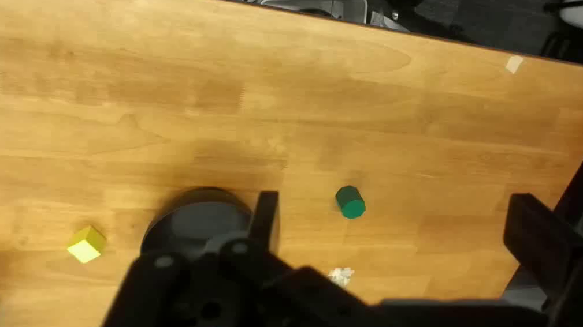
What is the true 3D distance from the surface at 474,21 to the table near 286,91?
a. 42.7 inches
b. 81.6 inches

a

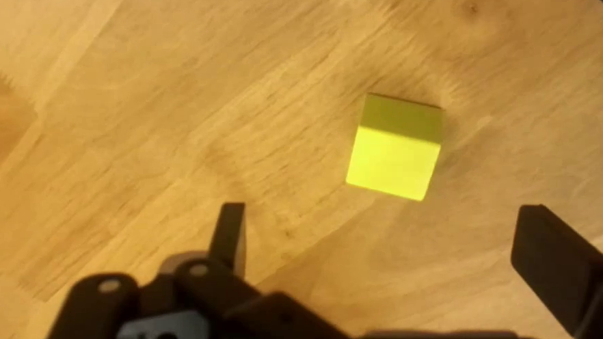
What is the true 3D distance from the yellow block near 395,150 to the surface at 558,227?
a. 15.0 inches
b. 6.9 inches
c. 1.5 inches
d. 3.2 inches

d

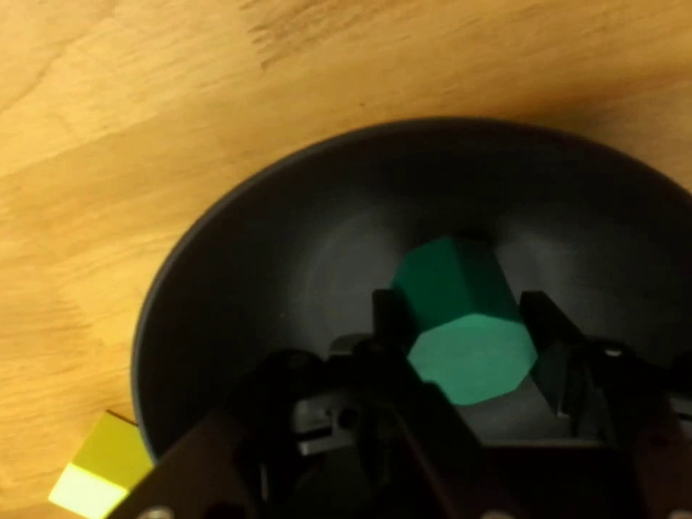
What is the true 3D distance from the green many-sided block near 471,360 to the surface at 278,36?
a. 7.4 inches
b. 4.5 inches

b

